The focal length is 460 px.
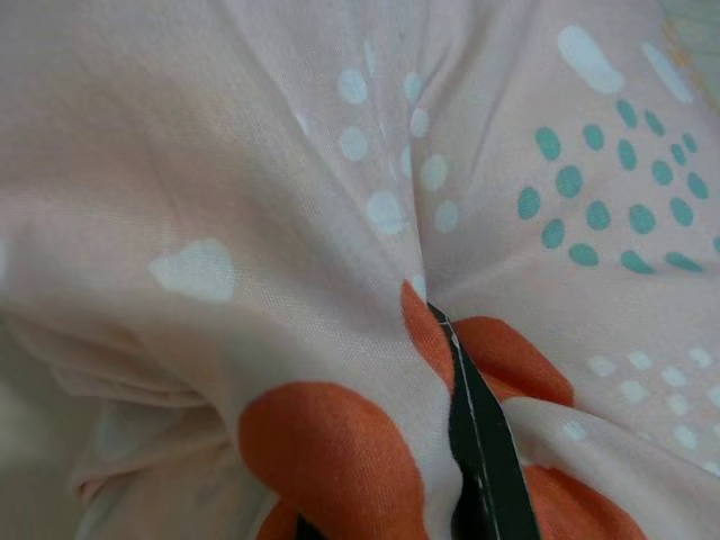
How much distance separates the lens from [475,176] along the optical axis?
95 mm

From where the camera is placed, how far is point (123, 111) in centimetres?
6.1

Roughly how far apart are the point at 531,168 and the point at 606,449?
0.058 meters

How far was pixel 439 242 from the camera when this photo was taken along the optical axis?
0.096 metres

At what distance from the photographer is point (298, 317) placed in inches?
2.41

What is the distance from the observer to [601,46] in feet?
0.350

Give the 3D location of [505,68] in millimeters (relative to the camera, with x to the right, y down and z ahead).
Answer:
(31, -43, 98)

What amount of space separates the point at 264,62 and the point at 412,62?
0.120ft

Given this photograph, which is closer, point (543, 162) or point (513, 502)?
point (513, 502)

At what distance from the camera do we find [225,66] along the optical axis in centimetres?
6.0

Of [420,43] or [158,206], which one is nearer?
[158,206]

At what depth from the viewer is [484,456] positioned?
6.5cm

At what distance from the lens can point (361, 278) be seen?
63 mm

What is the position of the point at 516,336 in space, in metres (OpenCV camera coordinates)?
(0.032, 0.014, 0.095)

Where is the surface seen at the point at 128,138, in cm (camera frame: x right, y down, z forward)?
(-3.1, -1.7, 6.1)

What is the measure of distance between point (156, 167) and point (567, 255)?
0.083 metres

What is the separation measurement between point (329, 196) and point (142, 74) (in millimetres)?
28

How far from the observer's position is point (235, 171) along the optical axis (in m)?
0.060

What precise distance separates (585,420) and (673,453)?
0.082 ft

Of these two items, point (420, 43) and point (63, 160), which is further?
point (420, 43)
